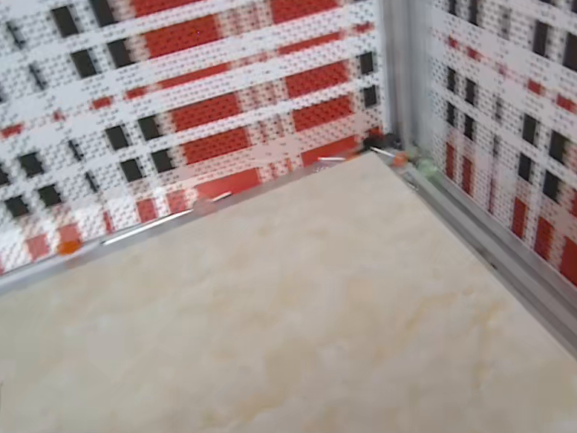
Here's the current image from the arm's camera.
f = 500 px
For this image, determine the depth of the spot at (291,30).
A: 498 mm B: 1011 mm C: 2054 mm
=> A
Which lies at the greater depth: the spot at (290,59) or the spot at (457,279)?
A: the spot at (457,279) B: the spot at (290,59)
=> B
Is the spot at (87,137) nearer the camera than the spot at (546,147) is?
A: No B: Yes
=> A
